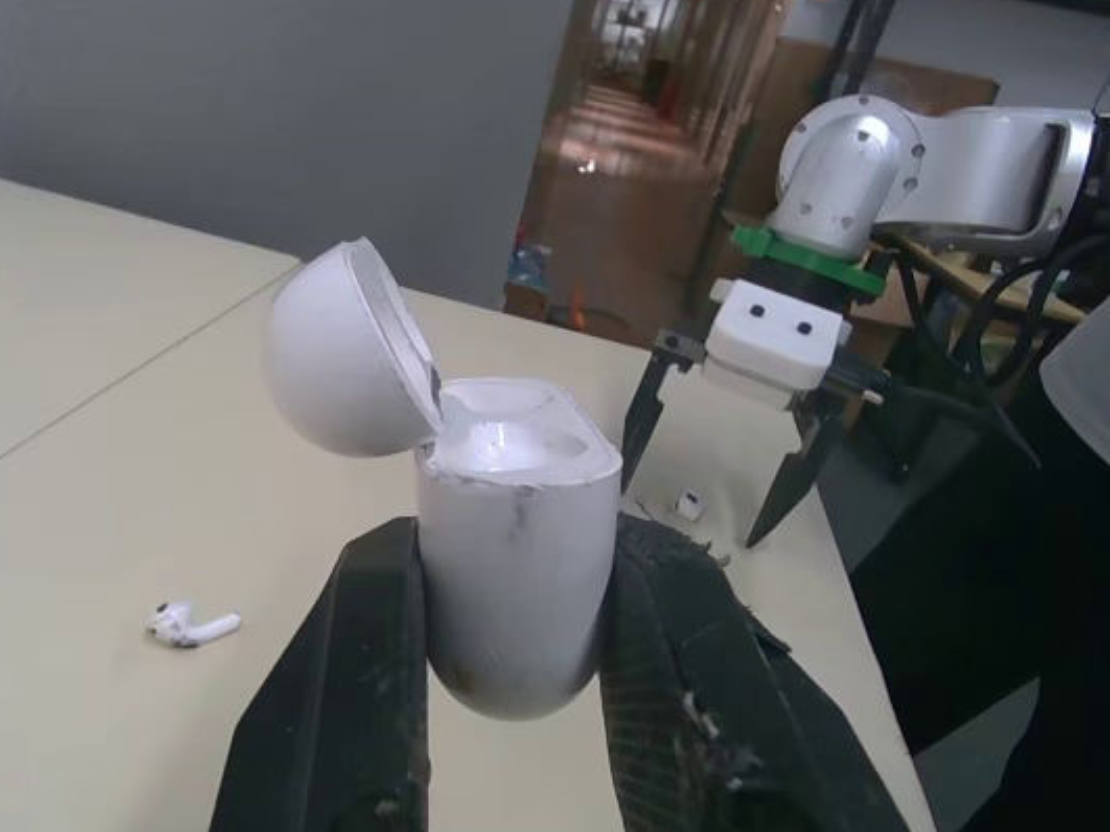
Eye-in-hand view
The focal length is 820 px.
How much distance separates the camera from the lid?
=> 7.5 cm.
Width of the lid please.
=> 1.6 cm.
